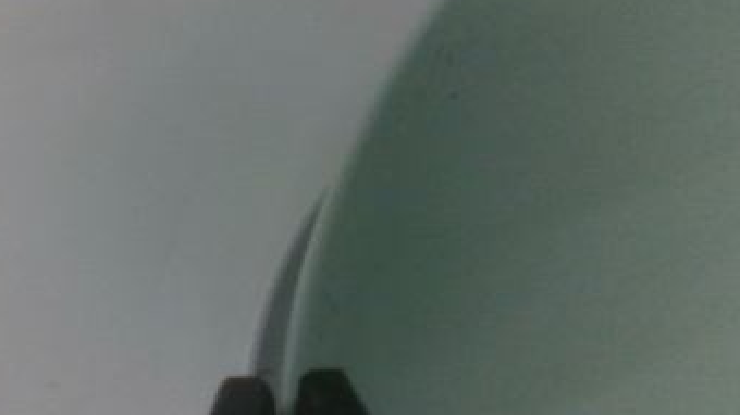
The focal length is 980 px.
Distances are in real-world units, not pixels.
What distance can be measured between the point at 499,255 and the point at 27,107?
136mm

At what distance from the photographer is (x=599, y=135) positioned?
0.525 ft

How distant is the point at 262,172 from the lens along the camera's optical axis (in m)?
0.248

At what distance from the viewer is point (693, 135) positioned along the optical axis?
0.546 ft

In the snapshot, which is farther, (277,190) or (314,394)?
(277,190)

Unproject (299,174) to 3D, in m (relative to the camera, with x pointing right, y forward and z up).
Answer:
(-0.018, 0.251, 0.008)

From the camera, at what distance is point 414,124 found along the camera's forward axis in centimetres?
14.9

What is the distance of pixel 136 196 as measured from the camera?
23.7cm

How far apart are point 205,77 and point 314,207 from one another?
44mm

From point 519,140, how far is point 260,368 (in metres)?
0.104

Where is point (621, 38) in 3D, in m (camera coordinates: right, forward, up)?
(0.039, 0.162, 0.027)

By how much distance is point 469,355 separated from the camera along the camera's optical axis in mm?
151

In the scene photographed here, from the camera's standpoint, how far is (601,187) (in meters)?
0.160

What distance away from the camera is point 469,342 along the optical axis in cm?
15.1

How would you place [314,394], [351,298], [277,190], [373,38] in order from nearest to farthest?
[314,394], [351,298], [277,190], [373,38]

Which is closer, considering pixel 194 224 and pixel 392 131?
pixel 392 131

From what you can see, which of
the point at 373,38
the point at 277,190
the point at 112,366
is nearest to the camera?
the point at 112,366

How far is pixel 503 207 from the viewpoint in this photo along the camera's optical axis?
15.4 centimetres

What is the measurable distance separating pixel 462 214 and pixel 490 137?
1.3 cm

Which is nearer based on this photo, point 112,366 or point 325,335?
point 325,335

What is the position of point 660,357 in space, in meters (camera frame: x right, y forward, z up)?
(0.046, 0.163, -0.024)

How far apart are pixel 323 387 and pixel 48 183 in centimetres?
14.3

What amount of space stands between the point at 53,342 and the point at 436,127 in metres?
0.118
